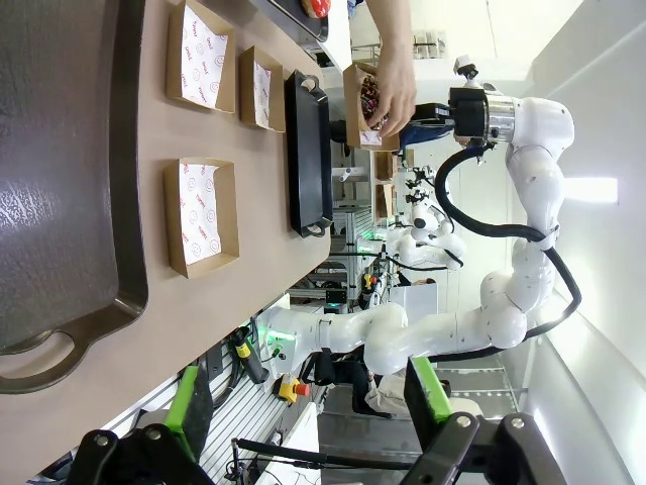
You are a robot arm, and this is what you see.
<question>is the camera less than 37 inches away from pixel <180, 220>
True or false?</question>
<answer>true</answer>
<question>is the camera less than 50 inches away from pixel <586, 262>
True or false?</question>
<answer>false</answer>
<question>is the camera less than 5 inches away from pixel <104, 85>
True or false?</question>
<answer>false</answer>
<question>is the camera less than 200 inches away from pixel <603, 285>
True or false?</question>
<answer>true</answer>
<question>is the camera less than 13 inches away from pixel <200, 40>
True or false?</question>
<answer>false</answer>
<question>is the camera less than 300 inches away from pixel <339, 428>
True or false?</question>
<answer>true</answer>
